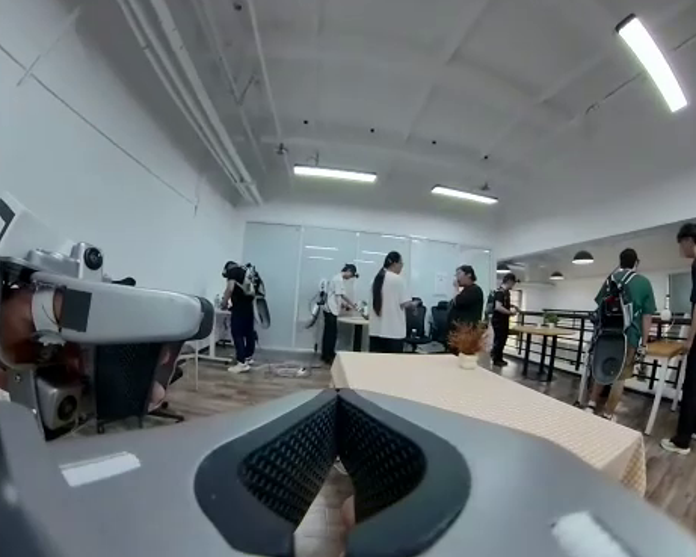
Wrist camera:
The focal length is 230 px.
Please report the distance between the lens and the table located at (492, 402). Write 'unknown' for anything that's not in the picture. Roughly 74 centimeters from the viewpoint.
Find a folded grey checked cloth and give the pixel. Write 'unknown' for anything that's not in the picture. unknown
